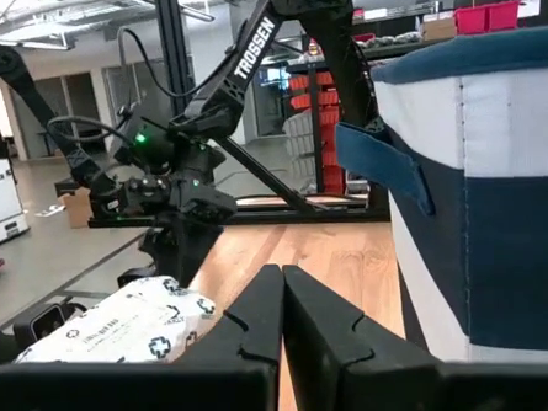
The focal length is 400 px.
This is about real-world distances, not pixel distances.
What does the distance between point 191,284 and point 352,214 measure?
1.035 ft

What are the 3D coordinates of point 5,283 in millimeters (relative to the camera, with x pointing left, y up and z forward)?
(1726, -503, 2394)

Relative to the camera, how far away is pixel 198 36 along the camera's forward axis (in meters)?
3.813

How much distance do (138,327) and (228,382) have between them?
1.303 ft

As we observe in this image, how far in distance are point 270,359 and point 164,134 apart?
477 mm

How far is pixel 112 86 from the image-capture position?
4.043 m

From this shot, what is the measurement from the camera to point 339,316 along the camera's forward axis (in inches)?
2.86

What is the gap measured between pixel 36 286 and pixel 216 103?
93.05 inches

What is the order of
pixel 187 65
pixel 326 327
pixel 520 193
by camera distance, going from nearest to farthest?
pixel 326 327, pixel 520 193, pixel 187 65

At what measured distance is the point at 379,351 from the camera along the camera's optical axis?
6.1cm

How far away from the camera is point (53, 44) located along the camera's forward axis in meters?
3.891

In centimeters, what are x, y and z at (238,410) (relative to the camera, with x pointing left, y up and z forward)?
(0.3, -1.8, 3.4)

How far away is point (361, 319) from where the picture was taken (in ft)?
0.236

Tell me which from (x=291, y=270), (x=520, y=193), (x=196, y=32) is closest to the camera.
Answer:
(x=291, y=270)

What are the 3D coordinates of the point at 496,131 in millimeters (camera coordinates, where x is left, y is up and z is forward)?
(-68, 23, 127)

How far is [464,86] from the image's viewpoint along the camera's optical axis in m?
0.127

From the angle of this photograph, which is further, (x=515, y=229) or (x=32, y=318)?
(x=32, y=318)

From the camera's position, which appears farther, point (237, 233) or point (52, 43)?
point (52, 43)

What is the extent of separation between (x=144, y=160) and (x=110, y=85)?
4.049 metres

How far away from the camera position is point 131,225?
2.708 ft

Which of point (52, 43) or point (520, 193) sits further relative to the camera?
point (52, 43)

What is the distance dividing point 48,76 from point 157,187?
433.8 cm

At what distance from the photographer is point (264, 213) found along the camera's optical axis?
2.535 ft
